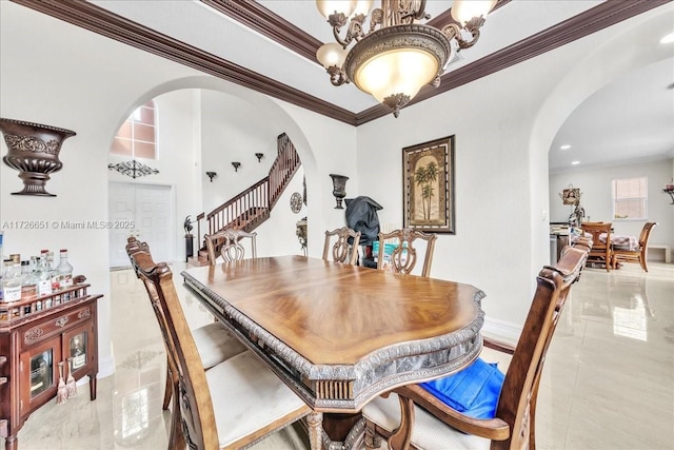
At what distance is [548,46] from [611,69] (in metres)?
0.55

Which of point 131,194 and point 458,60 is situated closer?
point 458,60

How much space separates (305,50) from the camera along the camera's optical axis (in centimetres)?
248

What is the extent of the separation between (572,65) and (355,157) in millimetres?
2514

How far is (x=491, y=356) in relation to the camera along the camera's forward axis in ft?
7.15

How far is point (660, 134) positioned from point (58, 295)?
868cm

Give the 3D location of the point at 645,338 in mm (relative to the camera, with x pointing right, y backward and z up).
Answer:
(2803, -2436, -1035)

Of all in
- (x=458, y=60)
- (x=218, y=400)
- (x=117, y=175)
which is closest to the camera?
(x=218, y=400)

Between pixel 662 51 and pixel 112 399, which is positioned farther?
pixel 662 51

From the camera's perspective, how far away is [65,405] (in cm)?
166

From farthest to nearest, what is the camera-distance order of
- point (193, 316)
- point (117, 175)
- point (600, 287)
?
point (117, 175), point (600, 287), point (193, 316)

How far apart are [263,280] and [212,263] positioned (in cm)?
85

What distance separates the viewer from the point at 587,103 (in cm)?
370

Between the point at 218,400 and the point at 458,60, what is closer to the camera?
the point at 218,400

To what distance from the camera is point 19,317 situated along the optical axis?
1.35 m

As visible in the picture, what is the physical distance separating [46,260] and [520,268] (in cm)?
357

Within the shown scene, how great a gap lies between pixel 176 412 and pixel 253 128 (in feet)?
24.1

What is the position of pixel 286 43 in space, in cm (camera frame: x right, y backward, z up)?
(-44, -237, 161)

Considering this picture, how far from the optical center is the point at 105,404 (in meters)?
1.67

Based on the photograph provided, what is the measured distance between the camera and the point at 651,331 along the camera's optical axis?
8.48 feet

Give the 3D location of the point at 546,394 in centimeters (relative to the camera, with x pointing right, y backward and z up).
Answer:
(133, -170, -108)

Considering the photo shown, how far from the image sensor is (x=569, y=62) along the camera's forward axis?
7.26 ft

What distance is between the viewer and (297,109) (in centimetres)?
334
